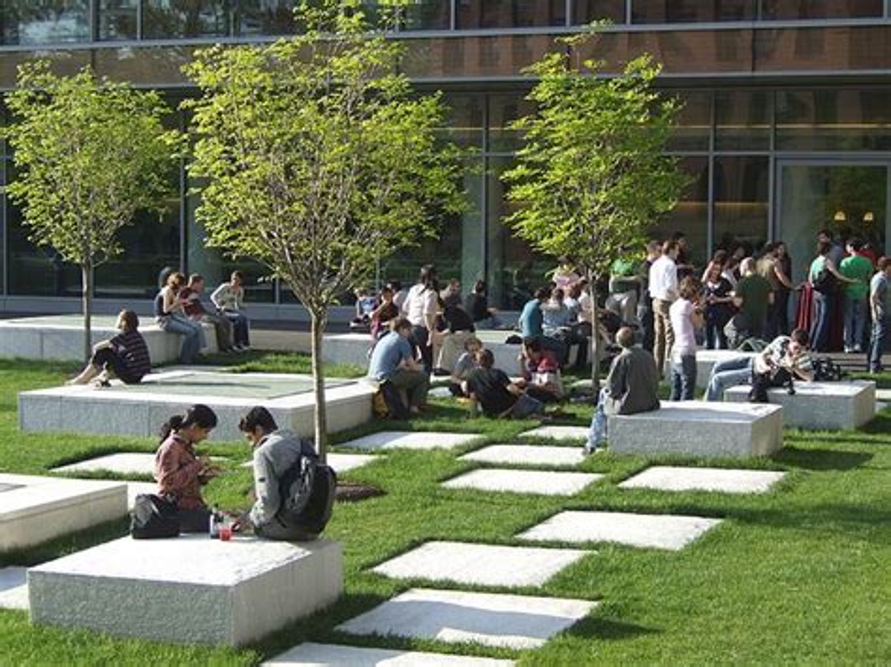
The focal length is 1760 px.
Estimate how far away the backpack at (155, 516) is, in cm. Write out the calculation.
Edges: (129, 521), (180, 521)
True span ≈ 31.5 cm
Span in the image = 180 - 129 = 51 px
Depth = focal length · true span / span in the image = 1760 · 31.5 / 51 = 1087.1 cm
